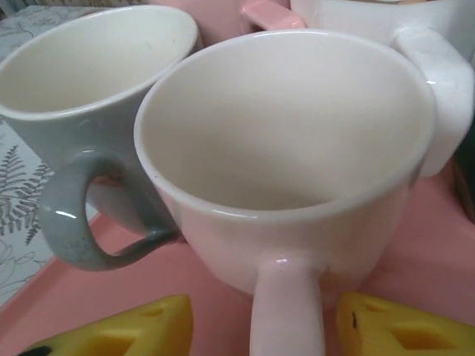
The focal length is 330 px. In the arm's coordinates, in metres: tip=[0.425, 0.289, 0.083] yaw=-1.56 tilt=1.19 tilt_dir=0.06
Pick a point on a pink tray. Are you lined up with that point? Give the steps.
Pink tray: pixel (459, 259)
Going straight down, the gripper lands at: (265, 308)
Gap right in the picture ~ 0.088 m
Gap up in the picture ~ 0.041 m
Picture right, in the arm's axes = (cos(yaw), sin(yaw)) = (cos(-1.56), sin(-1.56)) = (0.011, -1.000)
Picture up, in the arm's axes = (-sin(yaw), cos(yaw)) = (1.000, 0.011)
Move = gap right * picture right + gap up * picture up = 0.088 * (0.011, -1.000) + 0.041 * (1.000, 0.011) = (0.042, -0.088) m
New position = tip + move = (0.425, 0.289) + (0.042, -0.088) = (0.467, 0.201) m
Distance to move = sqrt(0.042**2 + (-0.088)**2) = 0.098 m
Lined up (within 0.02 m)? 0.098 >= 0.02, so no
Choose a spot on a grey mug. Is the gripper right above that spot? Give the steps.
Grey mug: pixel (74, 58)
Going straight down, the gripper lands at: (265, 308)
Gap right in the picture ~ -0.081 m
Gap up in the picture ~ 0.107 m
Picture right, in the arm's axes = (cos(yaw), sin(yaw)) = (cos(-1.56), sin(-1.56)) = (0.011, -1.000)
Picture up, in the arm's axes = (-sin(yaw), cos(yaw)) = (1.000, 0.011)
Move = gap right * picture right + gap up * picture up = -0.081 * (0.011, -1.000) + 0.107 * (1.000, 0.011) = (0.106, 0.082) m
New position = tip + move = (0.425, 0.289) + (0.106, 0.082) = (0.531, 0.371) m
Distance to move = sqrt(0.106**2 + 0.082**2) = 0.134 m
Lined up (within 0.02 m)? 0.134 >= 0.02, so no
